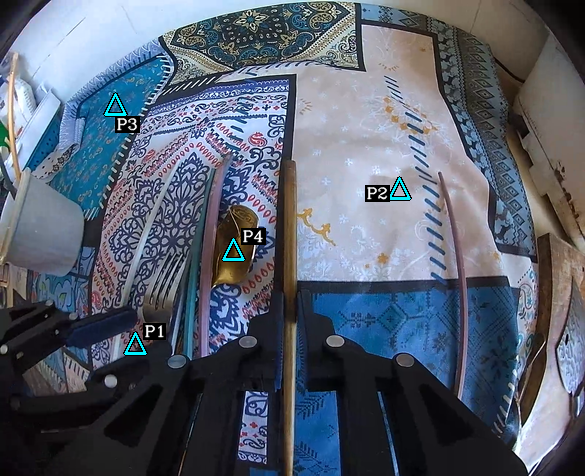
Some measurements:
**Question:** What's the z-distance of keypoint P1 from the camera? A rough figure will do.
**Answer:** Around 128 millimeters.

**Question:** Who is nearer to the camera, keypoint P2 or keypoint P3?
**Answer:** Keypoint P2.

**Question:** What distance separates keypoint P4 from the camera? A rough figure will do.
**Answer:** Around 129 millimeters.

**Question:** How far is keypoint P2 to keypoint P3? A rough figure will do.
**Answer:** Around 389 millimeters.

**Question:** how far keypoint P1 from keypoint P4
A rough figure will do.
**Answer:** Around 108 millimeters.

